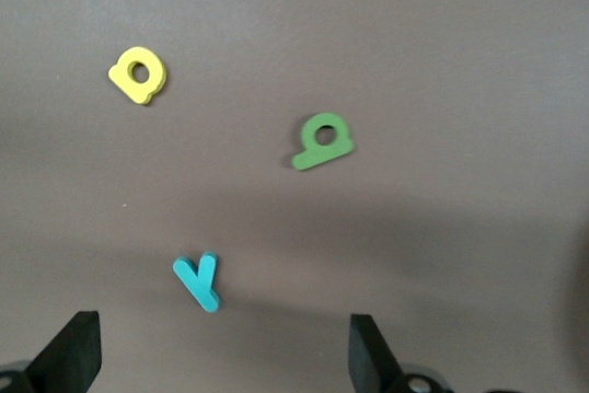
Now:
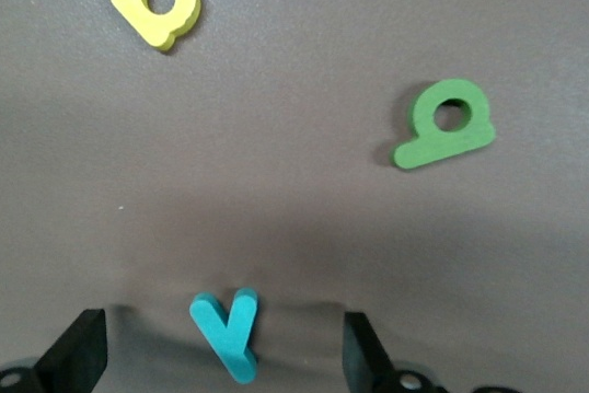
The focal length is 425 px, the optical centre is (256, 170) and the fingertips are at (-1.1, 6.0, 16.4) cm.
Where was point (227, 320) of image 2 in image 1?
[197, 272]
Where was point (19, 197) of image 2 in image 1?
[56, 202]
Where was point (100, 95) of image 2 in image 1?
[105, 134]
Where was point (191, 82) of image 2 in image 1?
[164, 123]
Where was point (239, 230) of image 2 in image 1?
[201, 214]
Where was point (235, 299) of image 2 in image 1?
[202, 258]
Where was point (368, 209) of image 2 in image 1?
[281, 196]
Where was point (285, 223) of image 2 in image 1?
[230, 208]
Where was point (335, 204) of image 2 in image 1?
[260, 194]
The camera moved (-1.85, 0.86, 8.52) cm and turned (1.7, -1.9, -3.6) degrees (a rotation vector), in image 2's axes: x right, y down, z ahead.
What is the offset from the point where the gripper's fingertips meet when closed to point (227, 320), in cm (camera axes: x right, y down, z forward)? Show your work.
Match in image 1: (197, 272)
Lens distortion: small
With the camera's turn undone = (197, 272) rotated by (-1.7, 1.9, 3.6) degrees = (204, 281)
Shift in y = 281 - 320 = -39 px
Pixels from centre = 281 - 170 = 111 px
Depth = (focal length × move down - pixels from centre × move ahead) / shift = (425 × 0.86 - 111 × 8.52) / (-39) = (365.5 - 945.72) / (-39) = -580.22 / (-39) = 14.9 cm
Right of the camera = (x - centre x) × depth / focal length = (227 - 256) × 14.9 / 425 = -1.0 cm
Down from the camera = (y - centre y) × depth / focal length = (320 - 170) × 14.9 / 425 = 5.3 cm
Offset = (right, down, depth) - fingertips = (-1.0, 5.3, 14.9) - (-1.1, 6.0, 16.4) = (0.1, -0.7, -1.5) cm
Between the fingers? yes
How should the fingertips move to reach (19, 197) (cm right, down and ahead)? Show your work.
Match in image 1: (56, 202)
Lens distortion: small
With the camera's turn undone = (56, 202) rotated by (-1.7, 1.9, 3.6) degrees = (71, 202)
Shift in x = 71 - 19 = 52 px
Pixels from centre = 71 - 256 = -185 px
Depth = (focal length × move right - pixels from centre × move ahead) / shift = (425 × (-1.85) - (-185) × 8.52) / 52 = (-786.25 - (-1576.2)) / 52 = 789.95 / 52 = 15.2 cm
Right of the camera = (x - centre x) × depth / focal length = (19 - 256) × 15.2 / 425 = -8.5 cm
Down from the camera = (y - centre y) × depth / focal length = (197 - 170) × 15.2 / 425 = 1.0 cm
Offset = (right, down, depth) - fingertips = (-8.5, 1.0, 15.2) - (-1.1, 6.0, 16.4) = (-7.4, -5.0, -1.2) cm
Between the fingers? no
